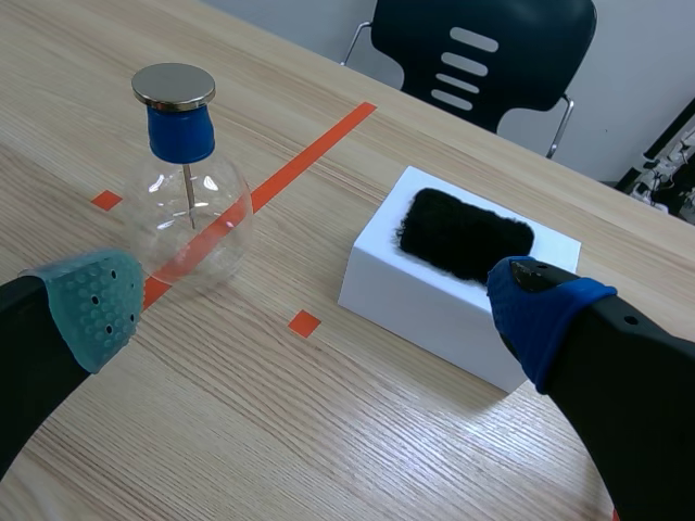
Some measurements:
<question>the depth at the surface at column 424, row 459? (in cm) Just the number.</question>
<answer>28.8</answer>
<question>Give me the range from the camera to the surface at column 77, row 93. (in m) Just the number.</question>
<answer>0.467</answer>
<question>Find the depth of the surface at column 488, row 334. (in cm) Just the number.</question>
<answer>29.2</answer>
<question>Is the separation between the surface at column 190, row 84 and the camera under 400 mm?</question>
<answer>yes</answer>
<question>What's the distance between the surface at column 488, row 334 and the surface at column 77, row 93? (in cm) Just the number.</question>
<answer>49.7</answer>
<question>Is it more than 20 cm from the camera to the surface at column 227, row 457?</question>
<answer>yes</answer>
